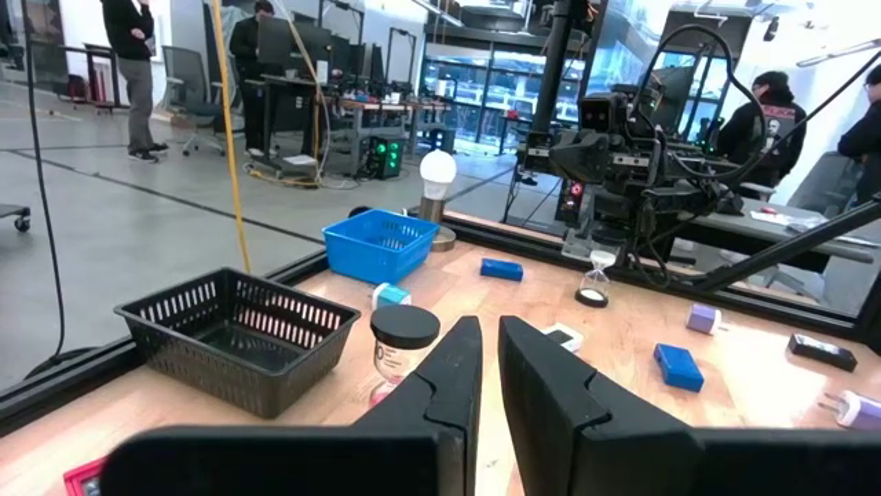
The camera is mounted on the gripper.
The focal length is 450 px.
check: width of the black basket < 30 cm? Yes
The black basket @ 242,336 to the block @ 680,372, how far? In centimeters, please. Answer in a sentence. The direct distance between the black basket @ 242,336 and the block @ 680,372 works out to 42.5 cm.
